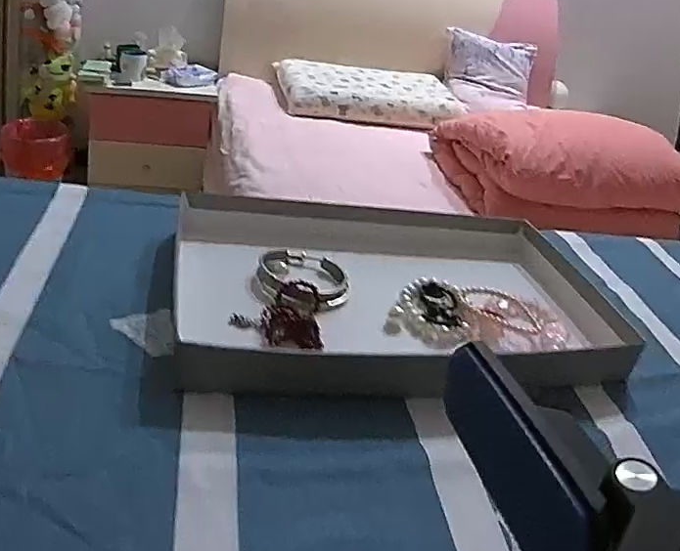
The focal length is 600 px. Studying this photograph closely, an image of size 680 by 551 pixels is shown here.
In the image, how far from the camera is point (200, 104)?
1992 mm

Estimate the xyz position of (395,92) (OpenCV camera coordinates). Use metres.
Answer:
(0.215, -0.644, 2.098)

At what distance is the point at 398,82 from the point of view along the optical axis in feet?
7.25

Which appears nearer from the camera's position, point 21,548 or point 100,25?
point 21,548

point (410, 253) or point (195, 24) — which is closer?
point (410, 253)

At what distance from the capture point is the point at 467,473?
1.035ft

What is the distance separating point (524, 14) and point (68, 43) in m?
1.91

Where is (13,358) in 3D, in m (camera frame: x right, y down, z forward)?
(-0.183, 0.053, 0.308)

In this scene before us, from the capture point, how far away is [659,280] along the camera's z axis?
0.59 metres

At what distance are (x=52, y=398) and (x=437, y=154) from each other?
1.62 meters

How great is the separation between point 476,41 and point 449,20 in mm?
147

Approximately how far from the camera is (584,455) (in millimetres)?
84

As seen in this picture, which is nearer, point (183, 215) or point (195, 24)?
point (183, 215)

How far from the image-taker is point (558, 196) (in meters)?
1.40

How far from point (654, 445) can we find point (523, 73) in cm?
234.5

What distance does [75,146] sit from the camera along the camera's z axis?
2066 mm

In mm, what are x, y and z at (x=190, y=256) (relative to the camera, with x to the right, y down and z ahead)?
(-114, -14, 455)

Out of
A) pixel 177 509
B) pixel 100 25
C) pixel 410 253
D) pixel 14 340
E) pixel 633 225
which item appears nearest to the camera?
pixel 177 509

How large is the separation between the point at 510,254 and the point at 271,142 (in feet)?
4.03

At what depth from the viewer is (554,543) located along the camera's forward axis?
0.08m

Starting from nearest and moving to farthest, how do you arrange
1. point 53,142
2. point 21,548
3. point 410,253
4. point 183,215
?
point 21,548 → point 183,215 → point 410,253 → point 53,142

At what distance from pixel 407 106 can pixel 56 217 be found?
5.574ft

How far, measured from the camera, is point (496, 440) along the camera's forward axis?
10.0cm
